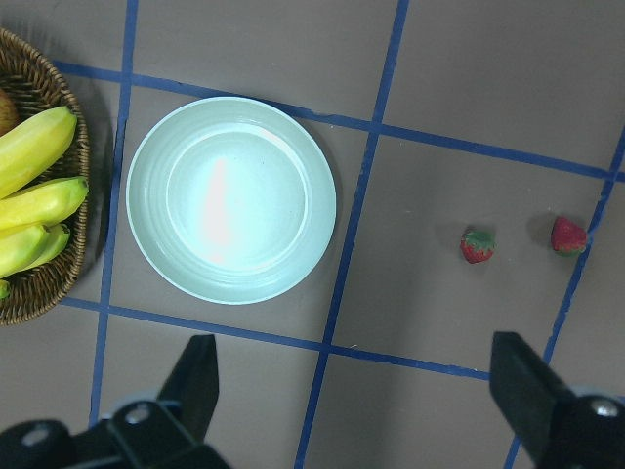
Input: Move the end effector until it points at the wicker basket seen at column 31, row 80 — how far in each direction, sideways and vertical (millimeters)?
Output: left 281 millimetres / up 122 millimetres
Input: Distance from the end of the fingers to the plate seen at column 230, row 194, please. (Unit: millimeters)
Output: ~310 millimetres
